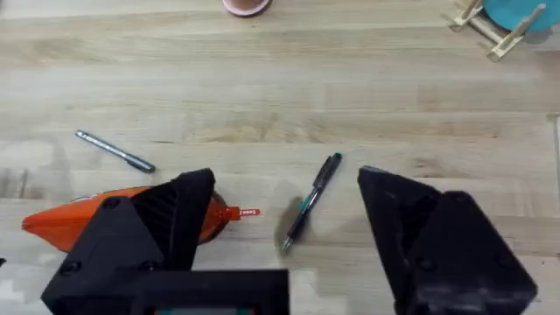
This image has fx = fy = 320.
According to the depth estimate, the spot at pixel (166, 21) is 0.53m from the camera.
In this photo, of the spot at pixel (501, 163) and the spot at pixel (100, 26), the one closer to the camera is the spot at pixel (501, 163).
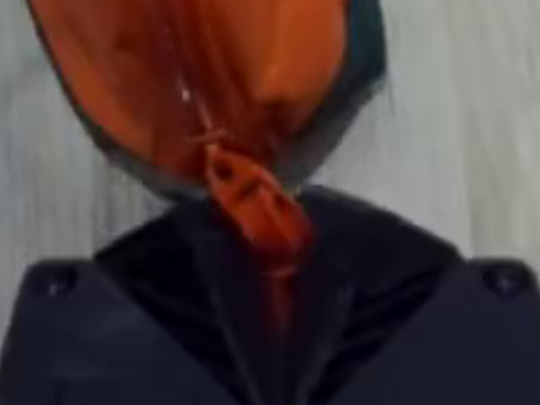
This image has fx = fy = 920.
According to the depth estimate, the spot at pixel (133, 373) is 0.13m from the camera.
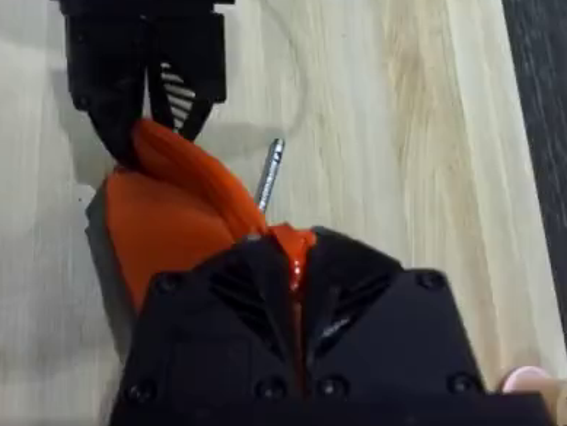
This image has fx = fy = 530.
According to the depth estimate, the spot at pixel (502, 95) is 0.60m from the camera.
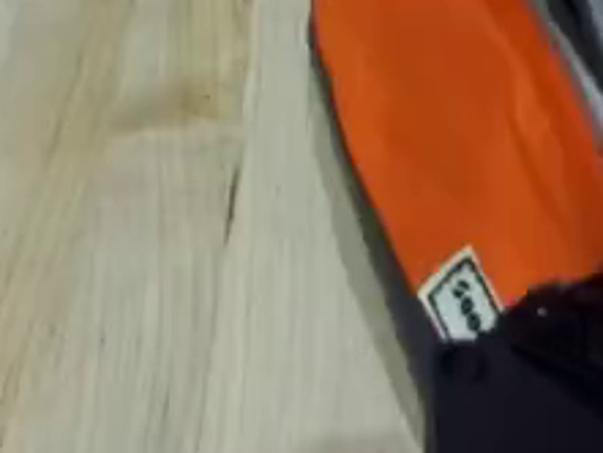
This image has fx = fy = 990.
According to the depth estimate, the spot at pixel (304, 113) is 0.34m from the camera.
